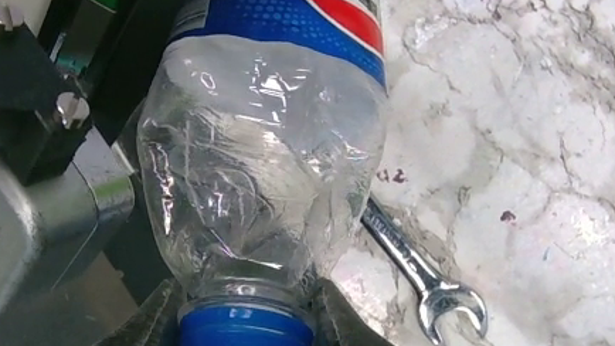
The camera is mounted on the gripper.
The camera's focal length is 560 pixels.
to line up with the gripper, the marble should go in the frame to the left.
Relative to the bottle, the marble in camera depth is farther.
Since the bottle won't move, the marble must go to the left in the image to meet it.
